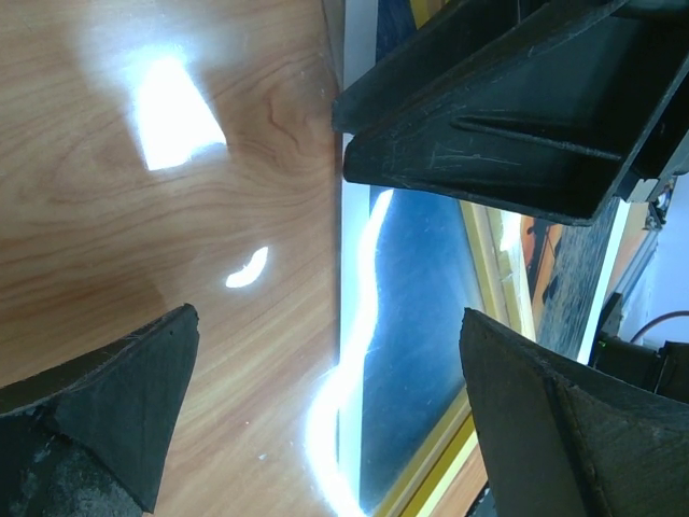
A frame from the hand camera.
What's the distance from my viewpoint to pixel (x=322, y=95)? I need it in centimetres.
Approximately 18.3 cm.

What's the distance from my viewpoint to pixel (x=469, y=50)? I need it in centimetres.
Approximately 16.2 cm.

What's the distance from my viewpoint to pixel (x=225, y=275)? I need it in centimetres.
Approximately 16.8 cm.

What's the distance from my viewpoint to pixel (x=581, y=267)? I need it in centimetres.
Approximately 37.2 cm.

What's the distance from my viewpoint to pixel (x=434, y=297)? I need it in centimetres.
Approximately 26.4 cm.

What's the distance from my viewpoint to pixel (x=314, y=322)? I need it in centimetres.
Approximately 20.8 cm.

